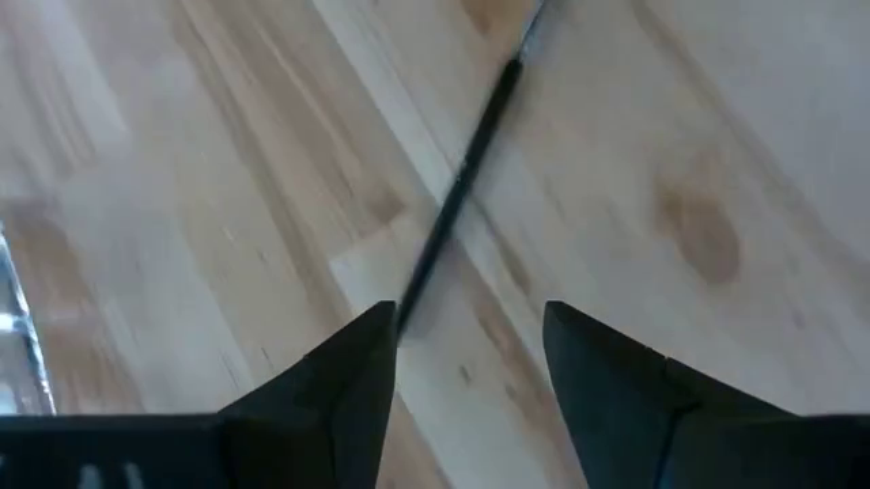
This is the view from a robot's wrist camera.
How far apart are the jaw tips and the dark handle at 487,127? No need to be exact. 7 centimetres
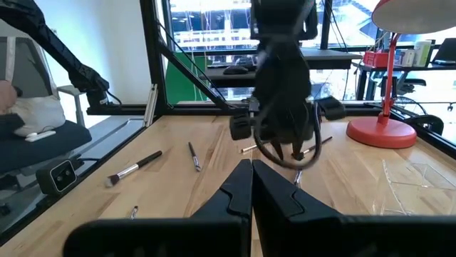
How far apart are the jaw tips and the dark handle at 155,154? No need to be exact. 44 centimetres
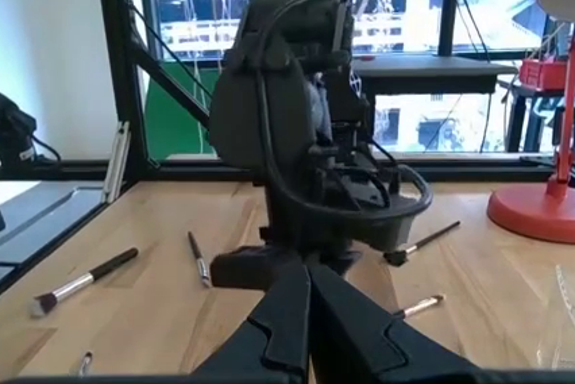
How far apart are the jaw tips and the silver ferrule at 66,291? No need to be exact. 40 centimetres
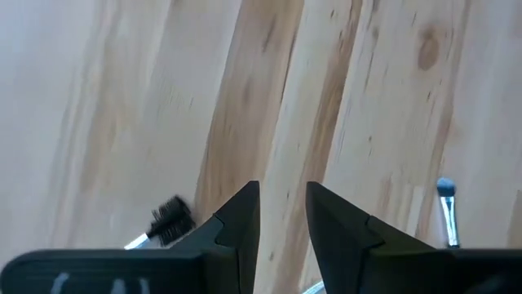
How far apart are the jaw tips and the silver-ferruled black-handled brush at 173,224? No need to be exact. 9 centimetres
